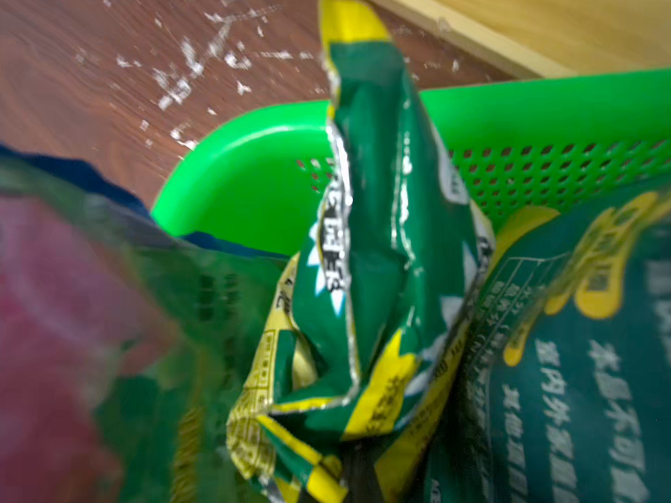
1. Tell me the distance from the camera to the surface at [361, 147]. Measure in mm.
66
2. Depth reading at the surface at [96, 343], in mm?
68
3. Tell me how far into the scene the surface at [575, 104] sits, measured from the camera. Measure in mm.
119
4. Please identify which of the surface at [505, 31] and the surface at [246, 104] is nearest the camera.
surface at [505, 31]
5. Roughly how far is the surface at [174, 44] from the surface at [26, 52] in the actual scene, in mm?
157
